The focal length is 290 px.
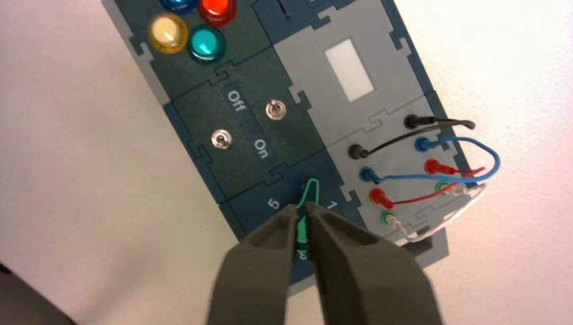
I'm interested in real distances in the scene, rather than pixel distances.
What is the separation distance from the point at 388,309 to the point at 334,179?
0.186 meters

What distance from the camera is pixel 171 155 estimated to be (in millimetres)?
334

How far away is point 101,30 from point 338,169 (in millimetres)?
305

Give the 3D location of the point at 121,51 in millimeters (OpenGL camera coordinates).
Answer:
(-186, 125, -323)

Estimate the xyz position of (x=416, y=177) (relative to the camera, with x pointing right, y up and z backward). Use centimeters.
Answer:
(11.5, -1.4, -25.1)

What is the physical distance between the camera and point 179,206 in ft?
1.115

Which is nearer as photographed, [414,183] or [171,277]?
[414,183]

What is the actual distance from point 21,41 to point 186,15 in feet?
0.754

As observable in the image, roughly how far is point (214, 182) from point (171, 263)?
159 mm

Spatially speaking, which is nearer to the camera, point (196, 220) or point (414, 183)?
point (414, 183)

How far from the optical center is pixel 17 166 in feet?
1.090

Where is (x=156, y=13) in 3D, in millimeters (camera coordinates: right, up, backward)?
(-107, 122, -236)

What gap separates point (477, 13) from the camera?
32.7cm

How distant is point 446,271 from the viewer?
1.165 ft

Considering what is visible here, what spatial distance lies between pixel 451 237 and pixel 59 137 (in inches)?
18.94

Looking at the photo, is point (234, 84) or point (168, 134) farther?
point (168, 134)

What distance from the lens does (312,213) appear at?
12.1cm

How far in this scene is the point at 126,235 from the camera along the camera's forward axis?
342 millimetres

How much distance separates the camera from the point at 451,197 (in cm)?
25.9

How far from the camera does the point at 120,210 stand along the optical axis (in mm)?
339

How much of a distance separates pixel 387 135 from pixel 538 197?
25.0cm
